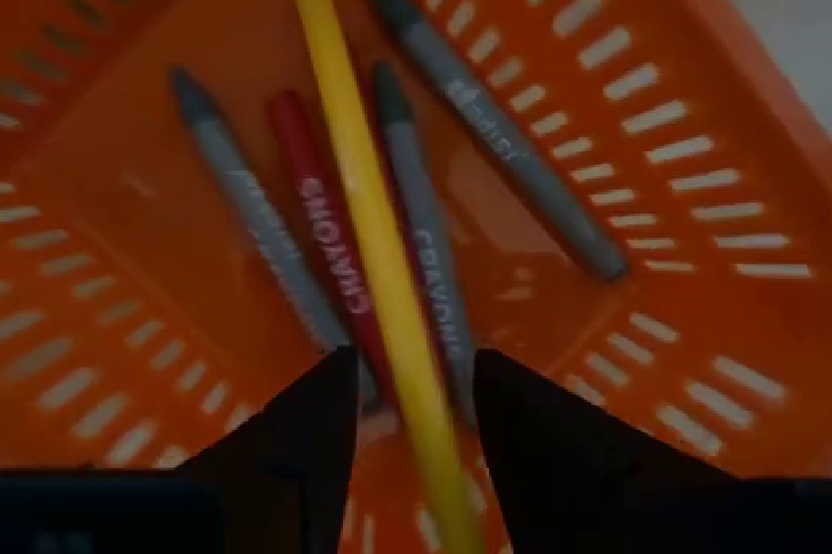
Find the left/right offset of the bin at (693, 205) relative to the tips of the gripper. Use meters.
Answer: Maybe 0.048 meters to the right.
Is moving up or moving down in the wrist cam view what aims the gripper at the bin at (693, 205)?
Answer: Shift up.
